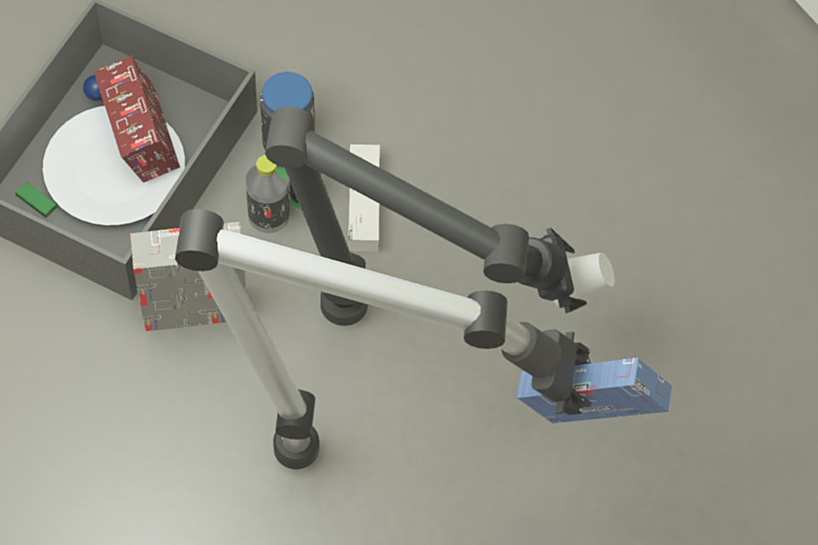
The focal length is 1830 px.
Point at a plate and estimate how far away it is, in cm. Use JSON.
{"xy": [100, 173], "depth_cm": 296.0}
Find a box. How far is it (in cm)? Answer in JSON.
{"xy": [136, 119], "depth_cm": 286.5}
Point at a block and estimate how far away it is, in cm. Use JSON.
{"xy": [36, 199], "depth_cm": 292.1}
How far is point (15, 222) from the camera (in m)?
2.827
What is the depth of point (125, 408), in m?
2.775
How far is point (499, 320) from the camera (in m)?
2.297
